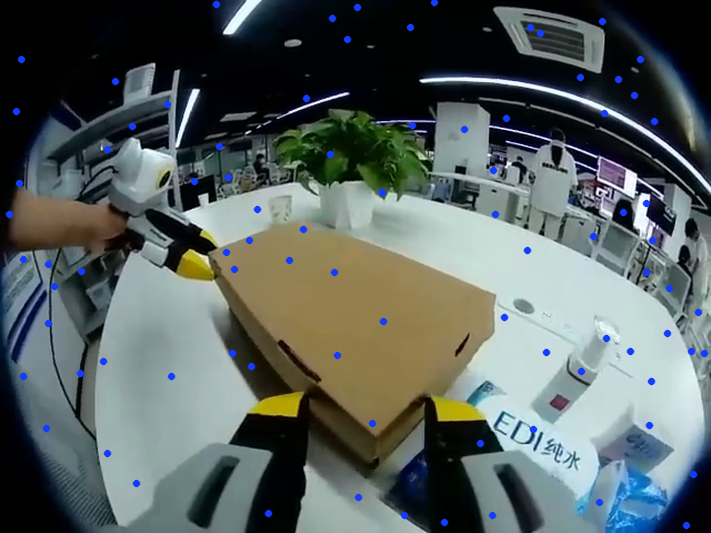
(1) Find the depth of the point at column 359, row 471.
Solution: 13.7 cm
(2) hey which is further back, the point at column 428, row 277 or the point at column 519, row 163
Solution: the point at column 519, row 163
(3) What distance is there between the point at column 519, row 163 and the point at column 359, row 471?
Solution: 599.7 cm
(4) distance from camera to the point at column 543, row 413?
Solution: 13.4 cm
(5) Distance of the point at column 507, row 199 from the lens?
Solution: 237.2 cm
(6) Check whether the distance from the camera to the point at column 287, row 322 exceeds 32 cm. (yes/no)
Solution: no
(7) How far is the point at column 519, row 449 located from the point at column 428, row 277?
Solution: 14.2 cm
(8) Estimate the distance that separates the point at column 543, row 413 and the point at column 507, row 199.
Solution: 299.9 cm
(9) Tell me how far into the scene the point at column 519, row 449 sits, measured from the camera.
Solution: 9.0 cm
